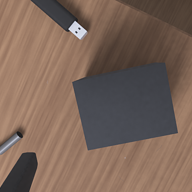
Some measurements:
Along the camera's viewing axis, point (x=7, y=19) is 210mm out.
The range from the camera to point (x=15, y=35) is 211mm.
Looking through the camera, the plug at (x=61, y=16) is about 193mm away.
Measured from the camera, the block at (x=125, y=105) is 158mm away.
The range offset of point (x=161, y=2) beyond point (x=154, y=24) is 860mm.
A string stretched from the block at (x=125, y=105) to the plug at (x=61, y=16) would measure 85mm.
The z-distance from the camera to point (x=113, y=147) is 214mm.
